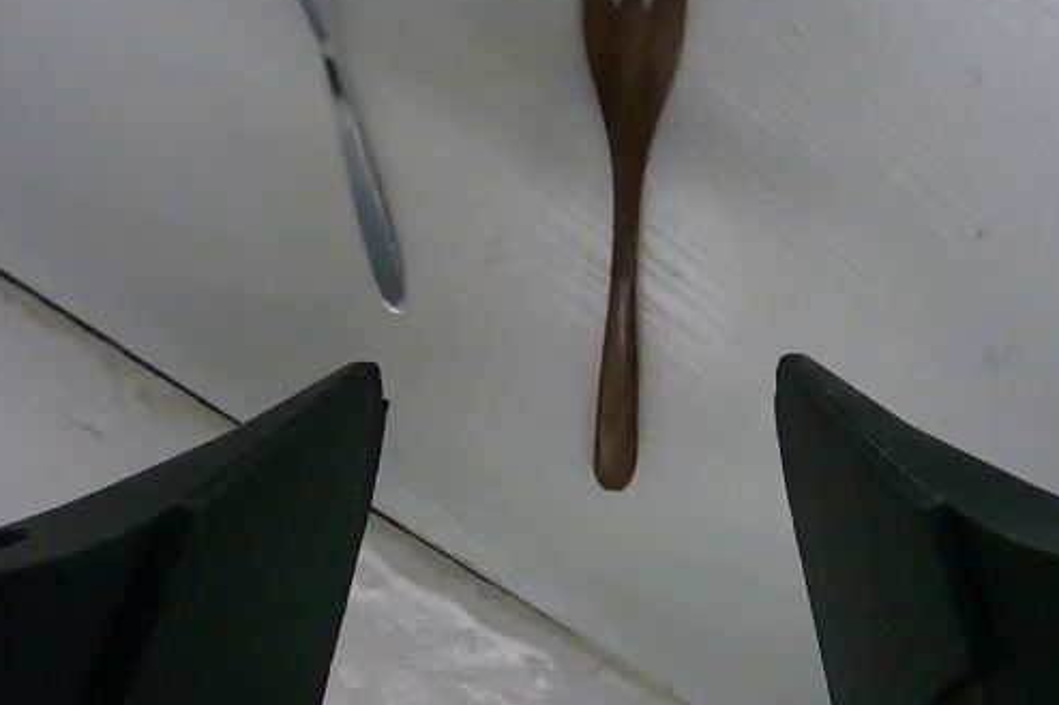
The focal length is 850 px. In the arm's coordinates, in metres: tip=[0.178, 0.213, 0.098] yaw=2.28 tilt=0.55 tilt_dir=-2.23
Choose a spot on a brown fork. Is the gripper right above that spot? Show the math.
Brown fork: pixel (635, 35)
Going straight down, the gripper lands at: (622, 250)
Offset right in the picture ≈ 0.004 m
Offset up in the picture ≈ 0.053 m
Picture right, in the arm's axes = (cos(yaw), sin(yaw)) = (cos(2.28), sin(2.28)) = (-0.651, 0.759)
Picture up, in the arm's axes = (-sin(yaw), cos(yaw)) = (-0.759, -0.651)
Move = offset right × picture right + offset up × picture up = 0.004 × (-0.651, 0.759) + 0.053 × (-0.759, -0.651) = (-0.043, -0.031) m
Goal = tip + move = (0.178, 0.213) + (-0.043, -0.031) = (0.135, 0.182) m
Length of the move = √((-0.043)² + (-0.031)²) = 0.053 m
Lined up (within 0.02 m)? 0.053 ≥ 0.02, so no
